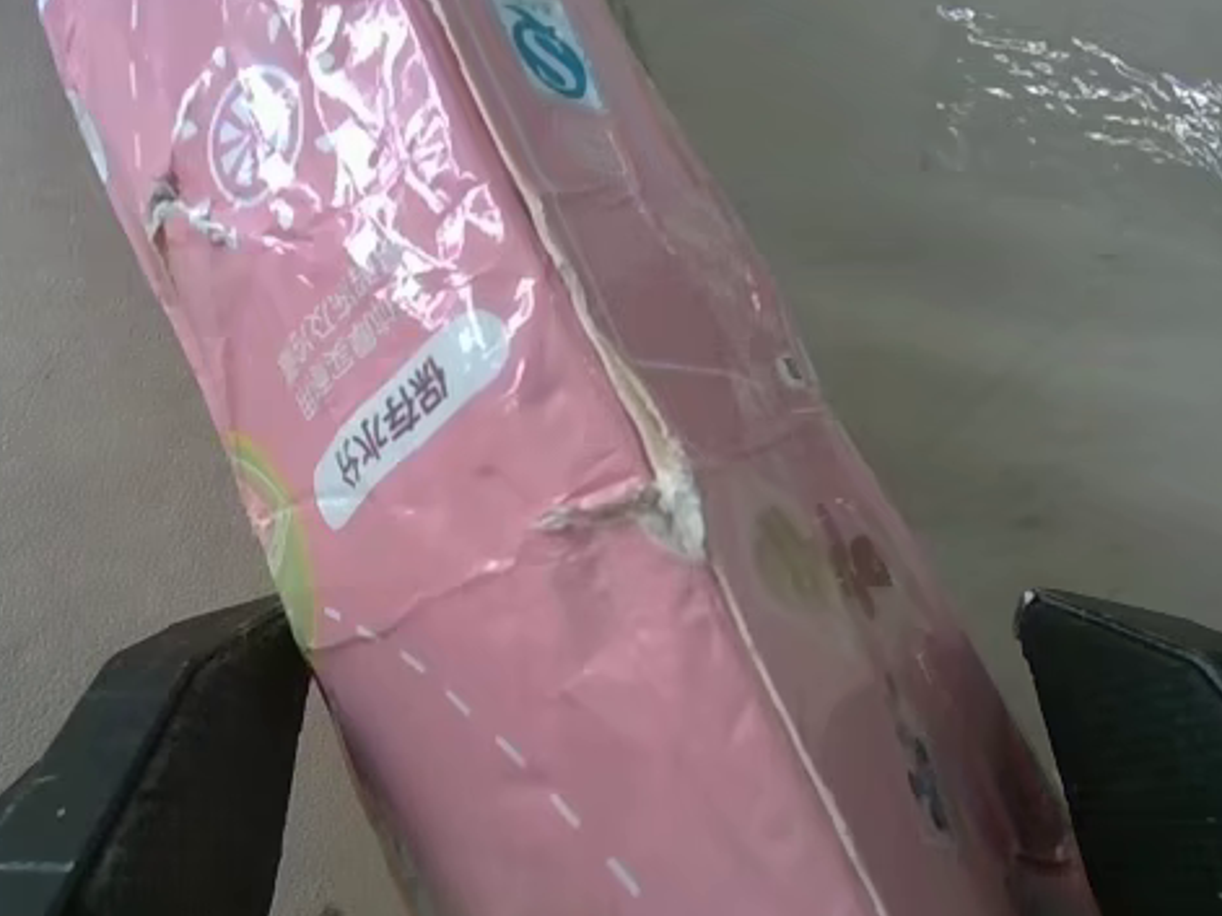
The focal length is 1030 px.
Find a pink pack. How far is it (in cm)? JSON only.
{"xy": [585, 613], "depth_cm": 6.7}
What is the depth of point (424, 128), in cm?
7.5
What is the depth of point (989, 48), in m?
0.210
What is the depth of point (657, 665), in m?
0.064
